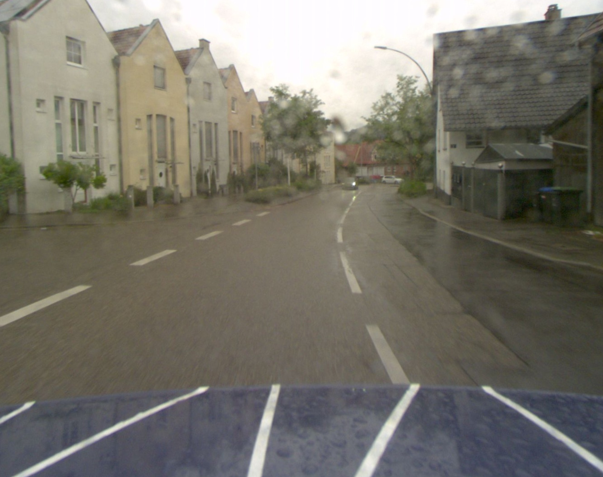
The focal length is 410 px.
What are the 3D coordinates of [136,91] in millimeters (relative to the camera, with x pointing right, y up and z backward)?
(-8513, 7478, -19670)

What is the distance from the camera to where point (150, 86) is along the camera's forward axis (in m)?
20.7

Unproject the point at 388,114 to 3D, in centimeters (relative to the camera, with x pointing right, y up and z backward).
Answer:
(833, 1205, -3909)

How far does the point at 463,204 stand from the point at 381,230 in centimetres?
631

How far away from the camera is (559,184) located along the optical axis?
42.5 ft

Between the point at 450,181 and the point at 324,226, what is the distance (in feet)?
28.9

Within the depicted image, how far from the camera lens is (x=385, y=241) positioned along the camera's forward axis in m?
11.1

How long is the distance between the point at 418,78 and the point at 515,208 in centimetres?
3380

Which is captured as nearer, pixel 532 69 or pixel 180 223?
pixel 180 223

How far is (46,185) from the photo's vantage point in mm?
16064

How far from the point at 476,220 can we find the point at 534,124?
6182 millimetres

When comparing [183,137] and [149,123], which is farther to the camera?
[183,137]

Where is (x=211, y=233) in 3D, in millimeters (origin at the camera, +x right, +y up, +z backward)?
(-2767, 198, -12419)

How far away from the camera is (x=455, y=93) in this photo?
65.4 feet

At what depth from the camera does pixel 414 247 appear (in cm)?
1004

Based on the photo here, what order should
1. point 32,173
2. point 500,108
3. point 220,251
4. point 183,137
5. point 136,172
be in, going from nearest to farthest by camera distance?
point 220,251 → point 32,173 → point 500,108 → point 136,172 → point 183,137

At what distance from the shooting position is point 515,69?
19770mm

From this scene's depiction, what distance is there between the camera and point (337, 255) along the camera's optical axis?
29.7ft

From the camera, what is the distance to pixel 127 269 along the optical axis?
7725mm

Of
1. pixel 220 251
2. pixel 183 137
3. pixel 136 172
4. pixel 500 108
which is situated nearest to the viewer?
pixel 220 251

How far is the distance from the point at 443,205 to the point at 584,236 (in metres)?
10.9

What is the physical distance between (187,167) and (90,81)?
8074 millimetres

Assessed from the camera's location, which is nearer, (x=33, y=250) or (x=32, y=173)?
(x=33, y=250)
